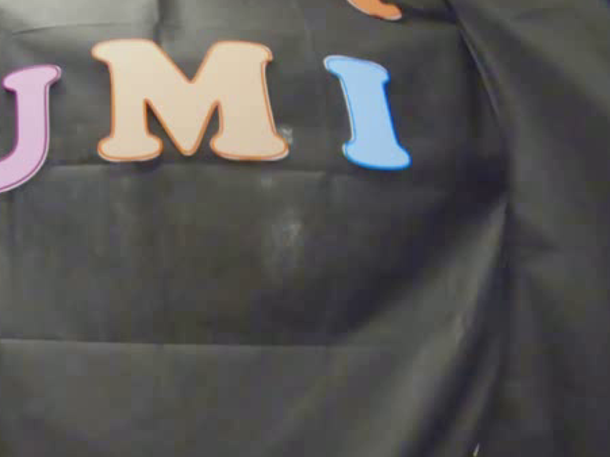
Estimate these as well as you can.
[INFO] depth reading for the spot at pixel [68, 146]: 69.8 centimeters
[INFO] depth reading for the spot at pixel [482, 202]: 93.1 centimeters
[INFO] depth reading for the spot at pixel [198, 372]: 69.0 centimeters
[INFO] depth reading for the spot at pixel [268, 360]: 73.2 centimeters
[INFO] depth reading for the spot at pixel [418, 429]: 77.5 centimeters
[INFO] depth reading for the spot at pixel [349, 145]: 83.8 centimeters
[INFO] the spot at pixel [83, 296] range from camera: 66.4 centimeters
